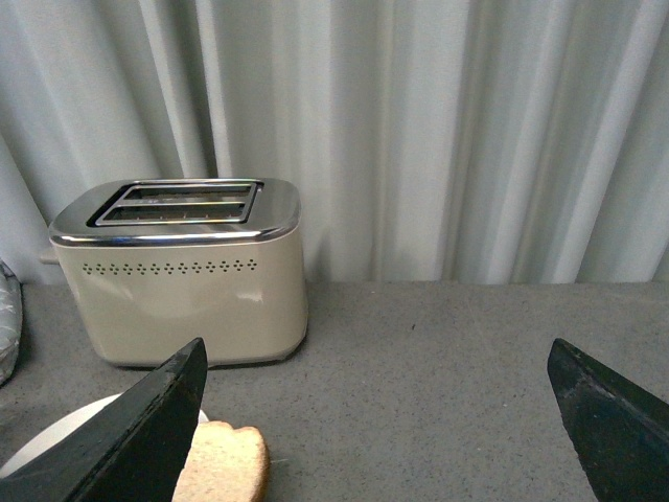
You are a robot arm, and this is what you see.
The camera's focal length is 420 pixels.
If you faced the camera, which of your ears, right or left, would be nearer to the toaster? Right
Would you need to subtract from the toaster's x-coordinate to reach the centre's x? No
